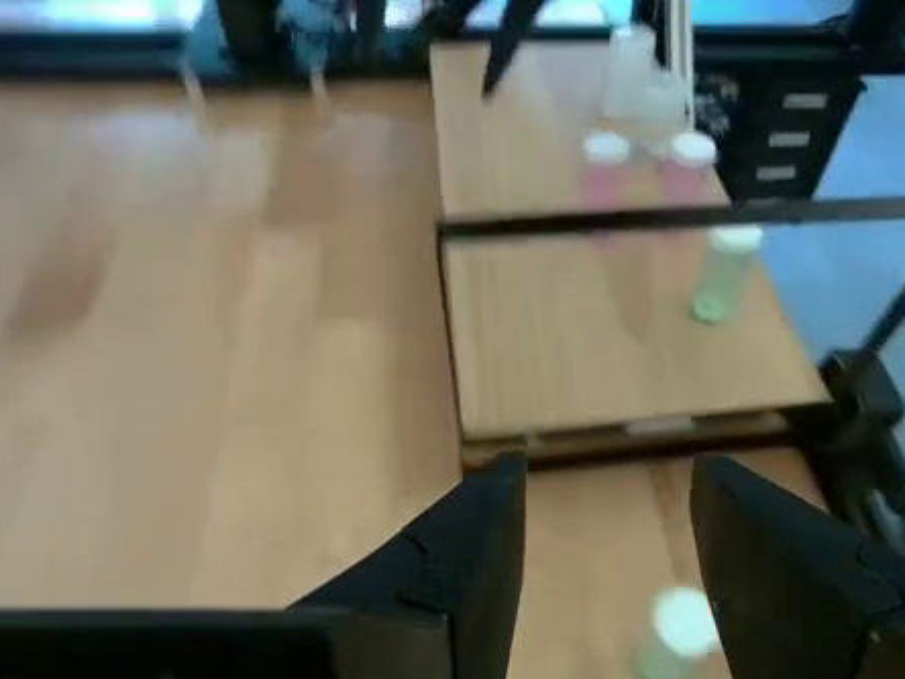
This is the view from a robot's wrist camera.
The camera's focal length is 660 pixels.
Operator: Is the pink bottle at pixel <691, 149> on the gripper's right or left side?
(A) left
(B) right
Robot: (B) right
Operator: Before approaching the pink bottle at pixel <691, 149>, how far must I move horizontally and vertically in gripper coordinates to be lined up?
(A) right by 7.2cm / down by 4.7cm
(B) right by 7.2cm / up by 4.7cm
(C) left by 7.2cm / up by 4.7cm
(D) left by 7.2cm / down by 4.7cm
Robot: (B) right by 7.2cm / up by 4.7cm
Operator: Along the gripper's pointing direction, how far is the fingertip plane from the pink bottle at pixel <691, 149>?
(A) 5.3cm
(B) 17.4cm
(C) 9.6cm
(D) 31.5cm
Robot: (D) 31.5cm
